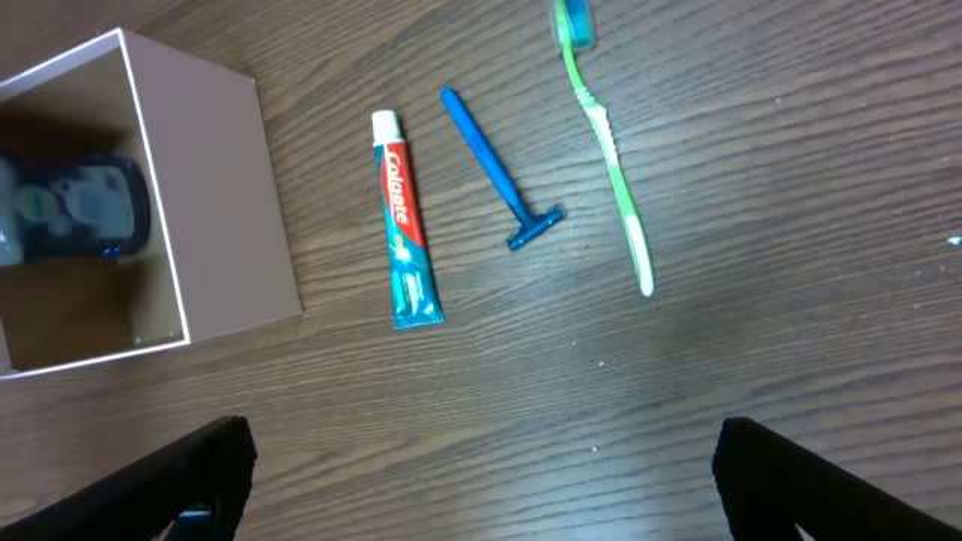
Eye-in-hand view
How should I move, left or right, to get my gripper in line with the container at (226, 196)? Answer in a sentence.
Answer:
Aligning the TCP with the container at (226, 196) requires a shift to the left.
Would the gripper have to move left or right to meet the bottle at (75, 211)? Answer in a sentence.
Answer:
The side of the gripper that the bottle at (75, 211) is on is the left.
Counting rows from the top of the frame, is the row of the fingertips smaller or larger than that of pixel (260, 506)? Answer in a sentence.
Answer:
The row number is smaller for the fingertips.
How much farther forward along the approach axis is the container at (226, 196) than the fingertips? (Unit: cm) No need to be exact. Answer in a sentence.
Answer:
The container at (226, 196) lies ahead of the gripper tips, along the gripper axis, by 24 centimeters.
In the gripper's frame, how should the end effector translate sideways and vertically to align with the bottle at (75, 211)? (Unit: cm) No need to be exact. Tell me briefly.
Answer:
Go 30 centimeters to the left and 4 centimeters down.
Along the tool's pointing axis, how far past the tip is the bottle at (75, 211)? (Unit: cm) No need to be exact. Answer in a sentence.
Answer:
The remaining forward travel before the fingers are even with the bottle at (75, 211) is 27 centimeters.
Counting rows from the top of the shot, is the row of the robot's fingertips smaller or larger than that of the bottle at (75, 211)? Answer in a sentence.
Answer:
The row number is larger for the robot's fingertips.
